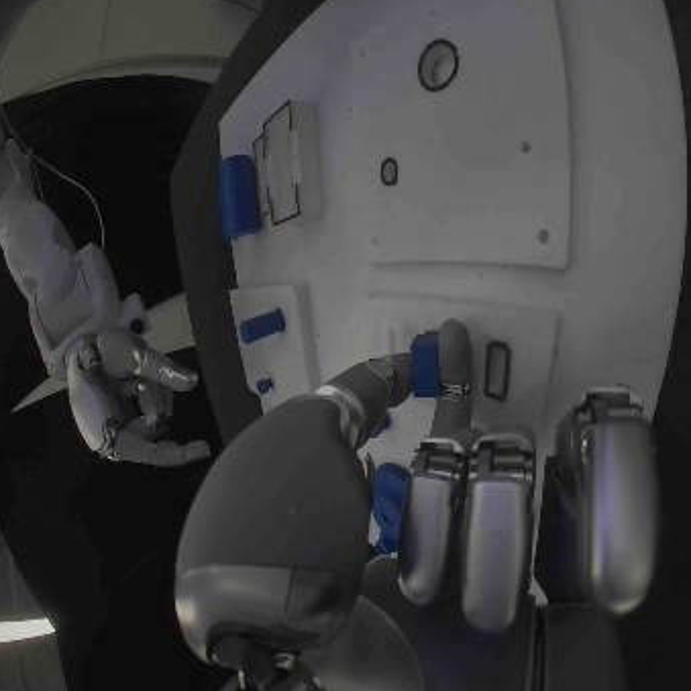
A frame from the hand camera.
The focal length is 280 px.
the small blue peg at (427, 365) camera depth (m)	0.12
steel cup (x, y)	steel cup not visible
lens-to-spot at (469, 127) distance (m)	0.10
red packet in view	no
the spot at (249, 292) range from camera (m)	0.28
